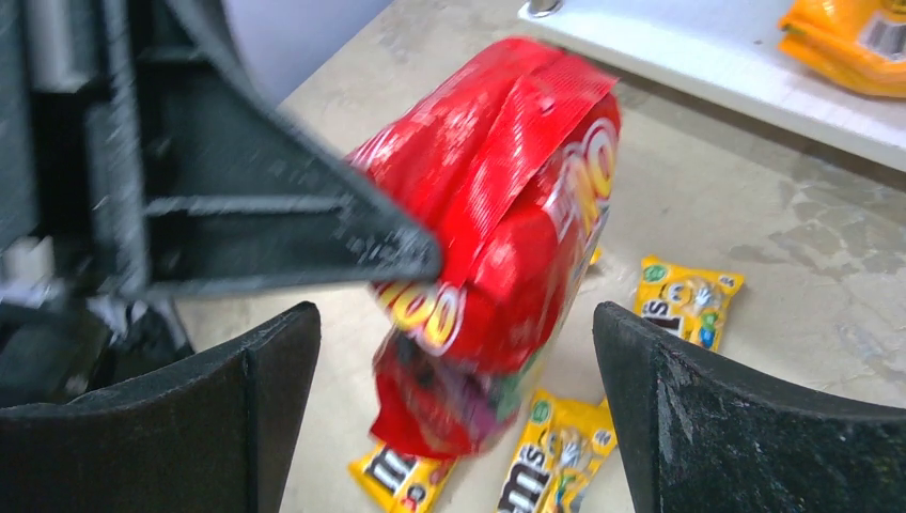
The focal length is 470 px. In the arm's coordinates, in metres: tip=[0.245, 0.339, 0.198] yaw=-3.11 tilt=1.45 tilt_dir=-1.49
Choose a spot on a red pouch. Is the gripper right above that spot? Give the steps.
Red pouch: pixel (491, 160)
Where the gripper would land: (456, 311)
Error right in the image ≈ 0.020 m
Error up in the image ≈ 0.038 m
Image right, in the arm's axes = (cos(yaw), sin(yaw)) = (cos(-3.11), sin(-3.11)) = (-1.000, -0.032)
Image up, in the arm's axes = (-sin(yaw), cos(yaw)) = (0.032, -1.000)
Move = error right × image right + error up × image up = 0.020 × (-1.000, -0.032) + 0.038 × (0.032, -1.000) = (-0.019, -0.039) m
New position = tip + move = (0.245, 0.339) + (-0.019, -0.039) = (0.226, 0.300) m
Length of the move = √((-0.019)² + (-0.039)²) = 0.043 m
Lined up (within 0.02 m)? 0.043 ≥ 0.02, so no
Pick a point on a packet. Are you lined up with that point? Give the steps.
Packet: pixel (684, 294)
Where the gripper would land: (456, 311)
Error right in the image ≈ 0.088 m
Error up in the image ≈ 0.068 m
Image right, in the arm's axes = (cos(yaw), sin(yaw)) = (cos(-3.11), sin(-3.11)) = (-1.000, -0.032)
Image up, in the arm's axes = (-sin(yaw), cos(yaw)) = (0.032, -1.000)
Move = error right × image right + error up × image up = 0.088 × (-1.000, -0.032) + 0.068 × (0.032, -1.000) = (-0.086, -0.071) m
New position = tip + move = (0.245, 0.339) + (-0.086, -0.071) = (0.159, 0.268) m
Length of the move = √((-0.086)² + (-0.071)²) = 0.112 m
Lined up (within 0.02 m)? 0.112 ≥ 0.02, so no
